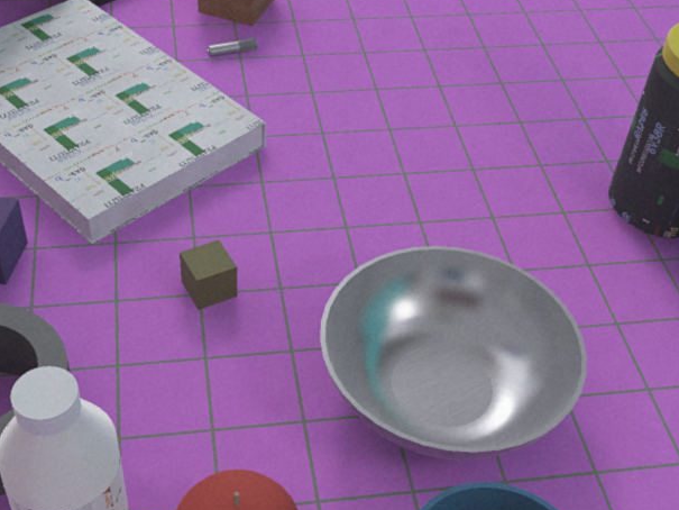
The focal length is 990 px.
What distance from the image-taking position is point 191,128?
0.772 meters

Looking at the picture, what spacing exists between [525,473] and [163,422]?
0.732ft

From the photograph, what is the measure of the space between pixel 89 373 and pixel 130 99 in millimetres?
261

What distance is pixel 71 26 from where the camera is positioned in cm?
86.1

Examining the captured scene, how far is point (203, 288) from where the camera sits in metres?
0.659

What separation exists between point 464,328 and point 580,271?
11.5cm

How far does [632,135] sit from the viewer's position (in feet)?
2.396

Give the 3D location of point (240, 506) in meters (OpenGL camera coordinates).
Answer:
(-0.050, -0.127, -0.495)

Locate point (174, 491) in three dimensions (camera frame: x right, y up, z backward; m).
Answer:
(-0.096, -0.138, -0.571)

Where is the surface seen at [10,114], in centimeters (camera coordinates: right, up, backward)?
(-25.9, 11.1, -76.9)

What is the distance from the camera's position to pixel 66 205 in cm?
71.2

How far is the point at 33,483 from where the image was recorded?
1.484 feet

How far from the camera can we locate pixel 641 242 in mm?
752

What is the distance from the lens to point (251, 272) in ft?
2.299

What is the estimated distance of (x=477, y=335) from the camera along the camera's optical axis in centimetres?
66.3
